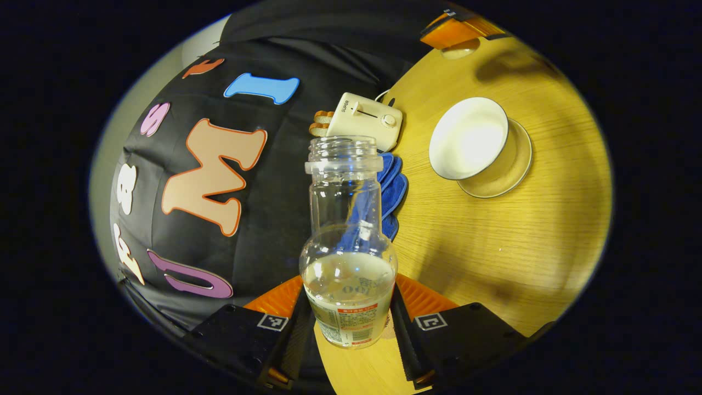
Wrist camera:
Give me the depth of the surface at column 411, row 206. Around 10.4 in.
How much more distant from the viewpoint is the crumpled blue cloth at column 394, row 189 than the wooden table at column 493, row 247? Around 7.9 in.
Based on this photo, what's the distance between the surface at column 336, row 276 and the crumpled blue cloth at column 394, row 189? Around 9.8 in.
What is the Euclidean distance between the cream toaster at column 364, row 119 and the wooden table at column 493, row 247? Around 13.5 in.
For this photo, is the surface at column 315, row 273 or the cream toaster at column 364, row 119 closer to the camera? The surface at column 315, row 273.
Could you estimate how much farther the surface at column 371, row 114 is from the camera than the surface at column 336, row 276? Around 9.8 in.
Tell me if the surface at column 403, row 138 is nearer to the camera than 20 in. Yep.
At what distance from the camera does the surface at column 430, row 118 appear? Around 10.9 in.
